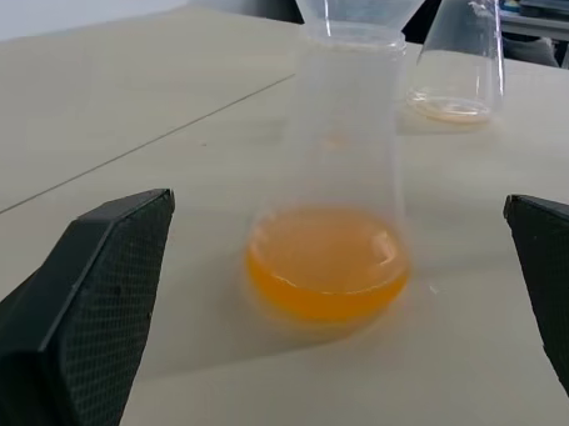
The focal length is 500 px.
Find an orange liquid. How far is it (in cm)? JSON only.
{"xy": [319, 281], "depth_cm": 22.5}
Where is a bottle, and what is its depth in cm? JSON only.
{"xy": [444, 91], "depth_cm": 45.3}
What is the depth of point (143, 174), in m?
0.344
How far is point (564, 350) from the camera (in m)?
0.079
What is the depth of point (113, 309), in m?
0.071
